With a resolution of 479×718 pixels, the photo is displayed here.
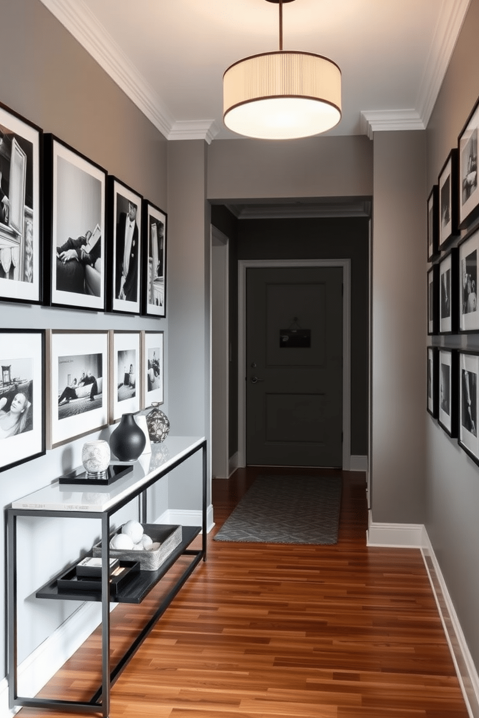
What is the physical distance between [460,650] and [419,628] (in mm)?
461

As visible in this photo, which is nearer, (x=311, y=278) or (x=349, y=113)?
(x=349, y=113)

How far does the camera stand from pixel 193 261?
184 inches

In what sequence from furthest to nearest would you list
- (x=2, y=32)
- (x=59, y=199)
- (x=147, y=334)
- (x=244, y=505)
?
(x=244, y=505)
(x=147, y=334)
(x=59, y=199)
(x=2, y=32)

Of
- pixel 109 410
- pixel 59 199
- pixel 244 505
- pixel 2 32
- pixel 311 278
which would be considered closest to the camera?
pixel 2 32

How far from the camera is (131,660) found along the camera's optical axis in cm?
289

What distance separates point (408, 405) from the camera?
4.41 m

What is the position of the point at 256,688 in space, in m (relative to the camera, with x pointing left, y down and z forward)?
(-0.06, 1.22, 2.64)

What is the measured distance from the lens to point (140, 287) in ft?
13.0

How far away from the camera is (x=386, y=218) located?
4420mm

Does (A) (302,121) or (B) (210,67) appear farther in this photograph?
(B) (210,67)

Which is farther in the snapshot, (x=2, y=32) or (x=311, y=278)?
(x=311, y=278)

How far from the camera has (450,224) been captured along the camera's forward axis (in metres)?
3.06

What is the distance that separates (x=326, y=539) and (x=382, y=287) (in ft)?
5.34

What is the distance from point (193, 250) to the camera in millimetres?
4678

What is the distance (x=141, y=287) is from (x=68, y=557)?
1597 mm

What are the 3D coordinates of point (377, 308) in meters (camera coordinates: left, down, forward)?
(-0.86, -0.31, 4.45)

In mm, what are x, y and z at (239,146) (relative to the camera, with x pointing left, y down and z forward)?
(-2, -1417, 4774)

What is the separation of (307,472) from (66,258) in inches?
174

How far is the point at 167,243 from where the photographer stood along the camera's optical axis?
15.4 feet

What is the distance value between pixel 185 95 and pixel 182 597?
2736 mm

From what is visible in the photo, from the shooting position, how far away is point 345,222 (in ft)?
22.9

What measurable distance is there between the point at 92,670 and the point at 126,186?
229 centimetres
